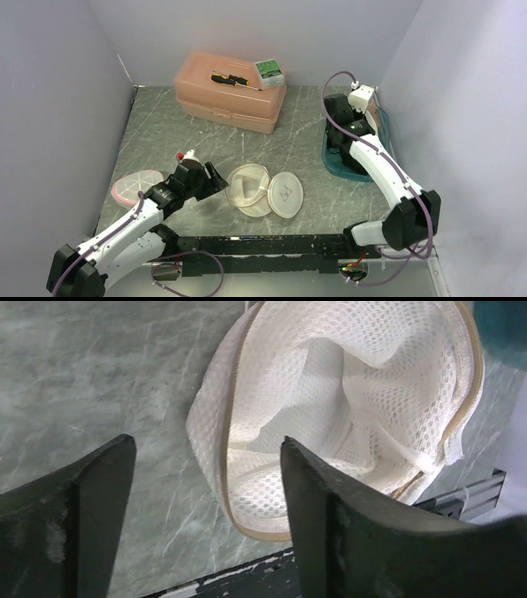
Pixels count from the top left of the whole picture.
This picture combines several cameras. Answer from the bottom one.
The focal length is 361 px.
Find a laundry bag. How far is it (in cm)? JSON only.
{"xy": [369, 357], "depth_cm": 22.8}
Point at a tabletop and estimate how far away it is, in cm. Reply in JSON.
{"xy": [36, 323], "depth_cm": 17.0}
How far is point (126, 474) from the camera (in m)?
0.14
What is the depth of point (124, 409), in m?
0.21
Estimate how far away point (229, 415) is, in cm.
16.0
